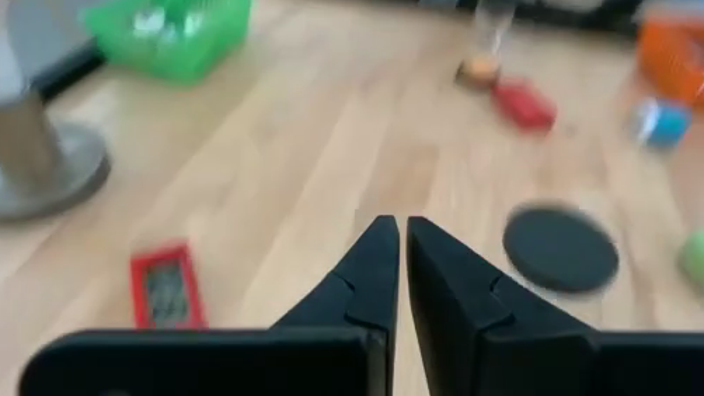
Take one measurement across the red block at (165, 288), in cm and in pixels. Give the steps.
Actual size ≈ 3.4 cm
Edge pixels: (133, 294), (196, 283)
Apparent size = √((196 - 133)² + (294 - 283)²) = 64 px
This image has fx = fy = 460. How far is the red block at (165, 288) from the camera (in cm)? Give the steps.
Distance from the camera = focal length × actual size / apparent size = 460 × 3.4 / 64 = 24.4 cm
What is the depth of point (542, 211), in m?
0.336
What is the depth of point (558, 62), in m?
0.520
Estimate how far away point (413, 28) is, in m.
0.564
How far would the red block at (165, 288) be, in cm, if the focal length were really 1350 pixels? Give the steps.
Distance from the camera = focal length × actual size / apparent size = 1350 × 3.4 / 64 = 71.7 cm
